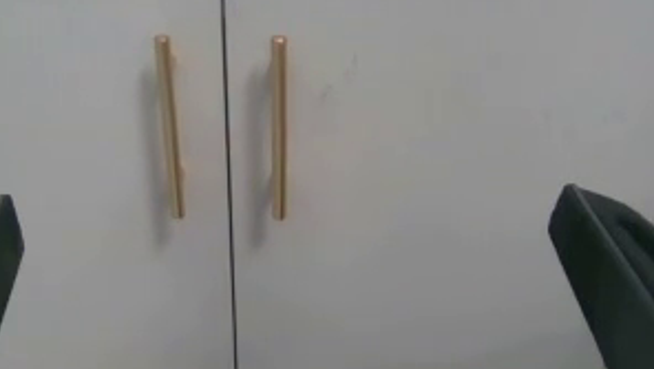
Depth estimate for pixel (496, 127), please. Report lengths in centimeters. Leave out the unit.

57.4

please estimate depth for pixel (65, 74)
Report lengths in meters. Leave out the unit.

0.524

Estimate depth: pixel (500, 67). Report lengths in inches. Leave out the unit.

21.6

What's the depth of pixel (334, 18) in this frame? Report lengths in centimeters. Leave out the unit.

52.0

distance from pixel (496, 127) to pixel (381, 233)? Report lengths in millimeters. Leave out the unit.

125

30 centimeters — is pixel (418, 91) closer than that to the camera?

No

